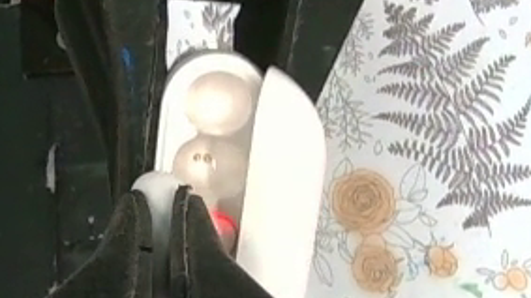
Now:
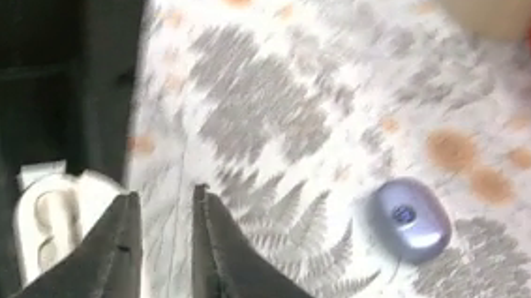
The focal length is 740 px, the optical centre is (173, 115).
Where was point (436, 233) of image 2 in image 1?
out of view
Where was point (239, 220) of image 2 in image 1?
[399, 66]
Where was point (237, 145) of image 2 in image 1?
out of view
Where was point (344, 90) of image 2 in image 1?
out of view
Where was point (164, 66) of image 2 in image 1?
out of view
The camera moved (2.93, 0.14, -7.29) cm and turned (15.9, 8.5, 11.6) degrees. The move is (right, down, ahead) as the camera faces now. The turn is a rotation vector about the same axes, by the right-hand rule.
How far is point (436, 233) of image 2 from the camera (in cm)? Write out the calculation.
Match in image 1: out of view, so can't triangulate
Depth ≈ 52.4 cm
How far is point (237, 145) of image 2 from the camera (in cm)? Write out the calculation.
Match in image 1: out of view, so can't triangulate
Depth ≈ 59.9 cm
